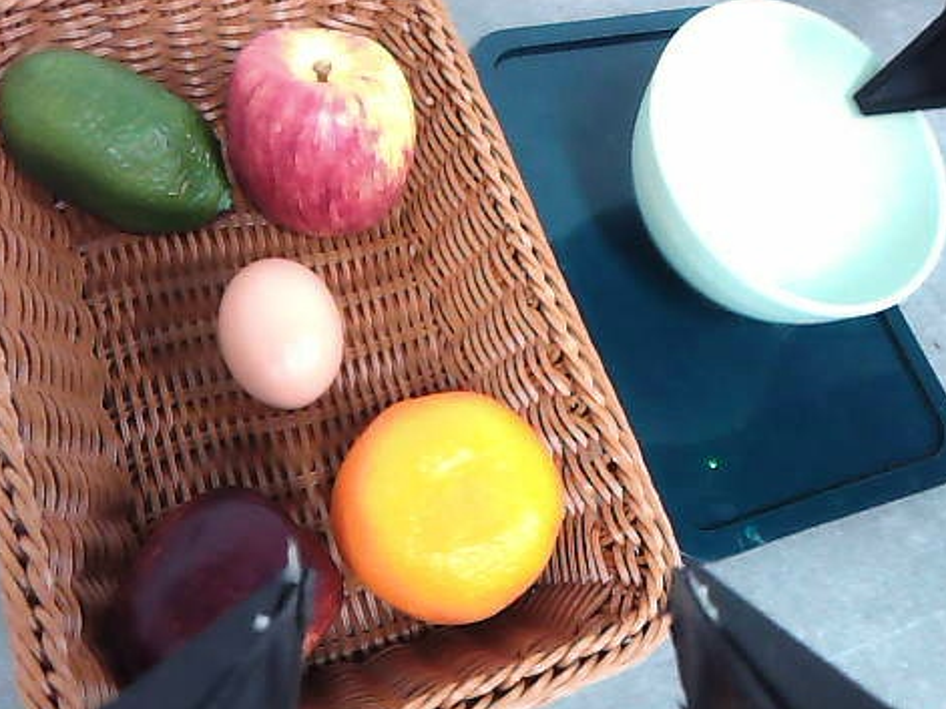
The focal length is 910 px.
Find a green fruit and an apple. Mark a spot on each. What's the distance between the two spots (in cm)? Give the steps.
Green fruit: at (123, 149), depth ≈ 32.1 cm
Apple: at (320, 115), depth ≈ 31.8 cm
Gap across the image ≈ 7.0 cm
Depth gap = 32.1 - 31.8 = 0.3 cm
Straight-line distance = √(gap across the image² + depth gap²) = √(7.0² + 0.3²) = 7.0 cm
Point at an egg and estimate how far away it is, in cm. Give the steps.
Position in the image: (280, 316)
Edge pixels: (280, 260), (280, 406)
Span in the image = 406 - 260 = 146 px
Physical span ≈ 5.5 cm
Distance from the camera = focal length · physical span / span in the image = 910 · 5.5 / 146 = 34.3 cm
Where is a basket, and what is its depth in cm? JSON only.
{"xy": [109, 414], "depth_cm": 33.1}
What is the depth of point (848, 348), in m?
0.432
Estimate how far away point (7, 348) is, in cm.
28.6
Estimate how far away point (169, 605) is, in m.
0.258
